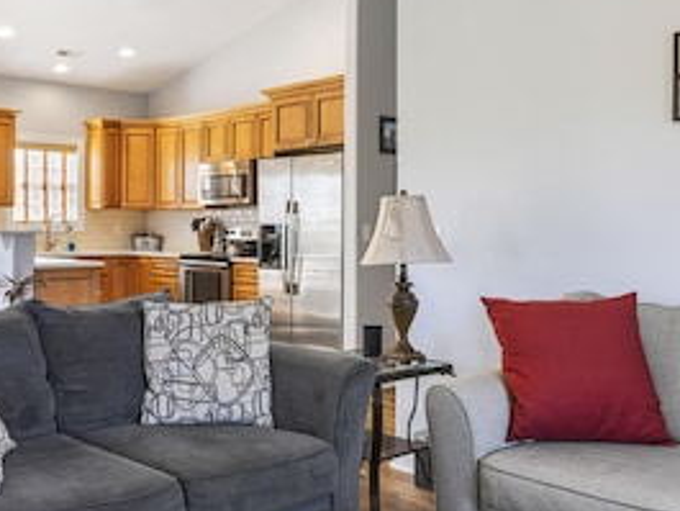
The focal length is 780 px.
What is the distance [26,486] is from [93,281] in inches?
160

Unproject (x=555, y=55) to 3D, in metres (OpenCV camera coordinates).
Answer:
(0.88, -0.86, 3.53)

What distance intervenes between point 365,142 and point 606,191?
2.14 metres

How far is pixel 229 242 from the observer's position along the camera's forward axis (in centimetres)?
694

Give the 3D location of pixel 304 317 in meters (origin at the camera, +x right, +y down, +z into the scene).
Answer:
(-0.31, 0.46, 5.98)

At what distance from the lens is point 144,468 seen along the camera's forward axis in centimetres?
224

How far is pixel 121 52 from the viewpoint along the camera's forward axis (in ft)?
24.4

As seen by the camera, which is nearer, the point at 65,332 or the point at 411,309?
the point at 65,332

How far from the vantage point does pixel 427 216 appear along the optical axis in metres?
3.43

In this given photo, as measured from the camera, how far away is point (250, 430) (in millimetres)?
2706

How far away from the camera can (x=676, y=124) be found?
3265 millimetres

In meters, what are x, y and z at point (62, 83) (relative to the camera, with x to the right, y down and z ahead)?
(-3.00, -1.86, 7.92)

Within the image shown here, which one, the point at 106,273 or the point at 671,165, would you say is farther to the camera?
the point at 106,273

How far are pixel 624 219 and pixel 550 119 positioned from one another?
1.72ft

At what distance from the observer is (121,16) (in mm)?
6662

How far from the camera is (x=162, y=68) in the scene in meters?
8.06

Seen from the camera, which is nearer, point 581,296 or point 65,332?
point 65,332

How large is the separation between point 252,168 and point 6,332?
4704 millimetres

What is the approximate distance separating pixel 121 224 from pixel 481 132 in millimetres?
5780

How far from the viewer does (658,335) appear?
2997mm

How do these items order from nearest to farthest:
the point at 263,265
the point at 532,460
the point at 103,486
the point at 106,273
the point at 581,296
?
1. the point at 103,486
2. the point at 532,460
3. the point at 581,296
4. the point at 263,265
5. the point at 106,273

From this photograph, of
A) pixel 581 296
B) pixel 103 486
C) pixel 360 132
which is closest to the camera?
pixel 103 486

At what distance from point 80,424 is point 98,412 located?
79 mm
